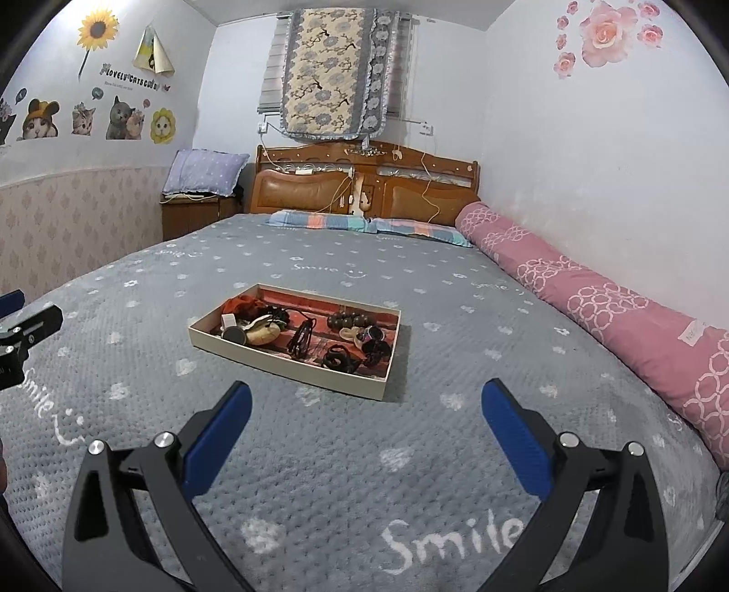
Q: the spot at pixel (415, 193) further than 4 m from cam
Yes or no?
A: no
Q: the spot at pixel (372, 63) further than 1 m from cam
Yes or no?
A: yes
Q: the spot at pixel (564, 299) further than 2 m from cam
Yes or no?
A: no
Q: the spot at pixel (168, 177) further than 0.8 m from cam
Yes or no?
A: yes
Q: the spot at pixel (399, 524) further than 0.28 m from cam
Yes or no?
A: no
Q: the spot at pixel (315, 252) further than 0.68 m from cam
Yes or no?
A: yes
